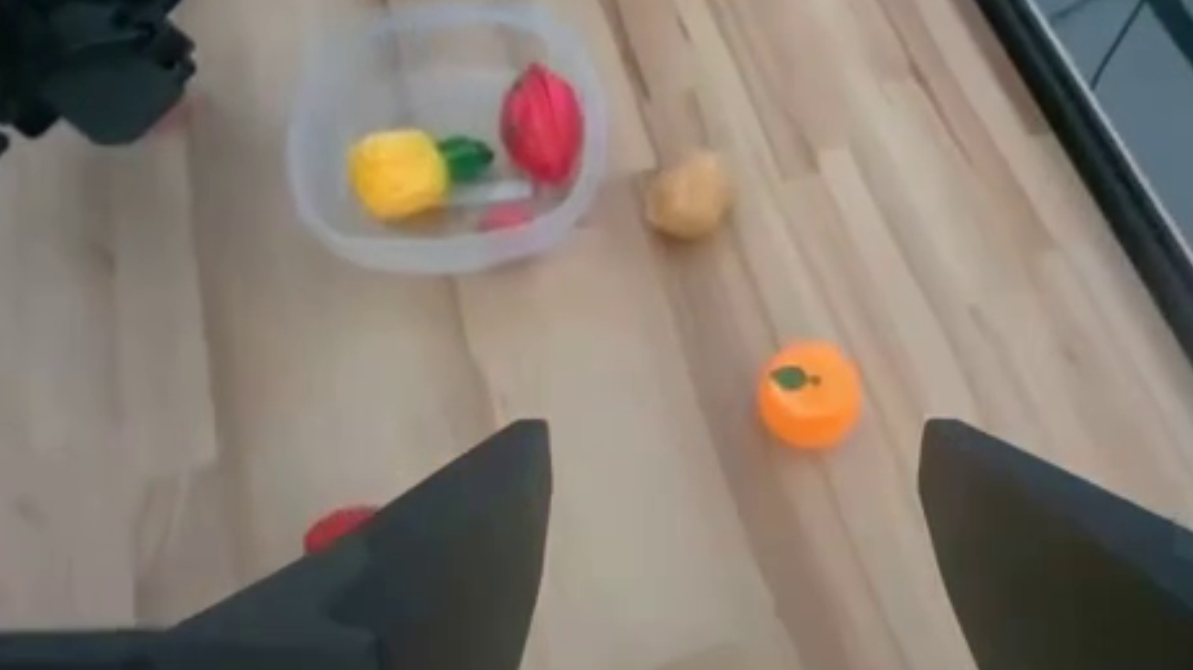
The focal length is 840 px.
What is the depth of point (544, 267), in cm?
48.6
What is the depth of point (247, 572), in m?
0.414
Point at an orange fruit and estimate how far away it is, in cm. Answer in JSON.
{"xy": [811, 376], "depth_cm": 41.8}
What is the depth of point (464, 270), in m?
0.483
